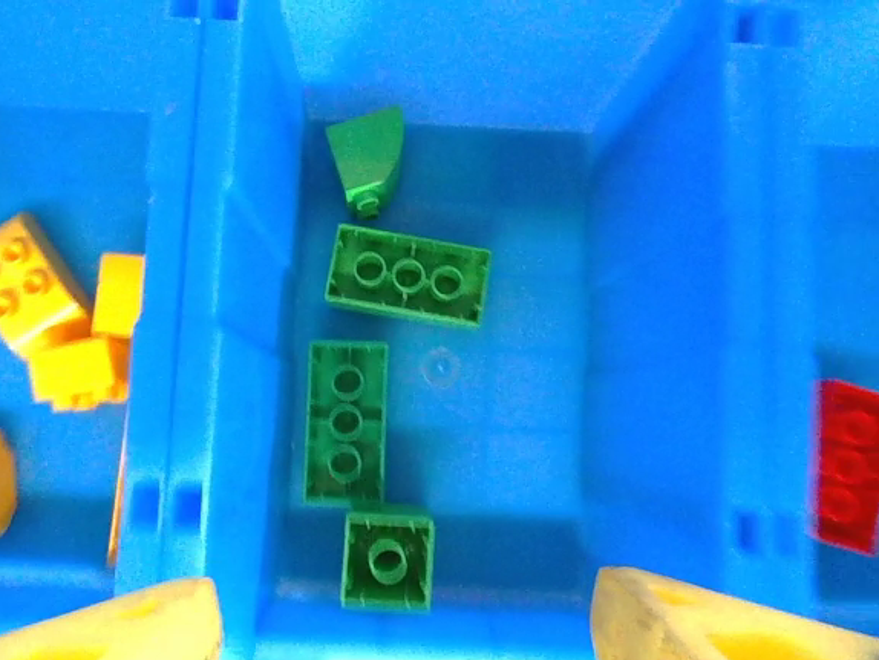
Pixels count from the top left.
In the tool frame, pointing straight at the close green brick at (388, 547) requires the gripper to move down.
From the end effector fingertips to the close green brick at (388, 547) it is 123 millimeters.
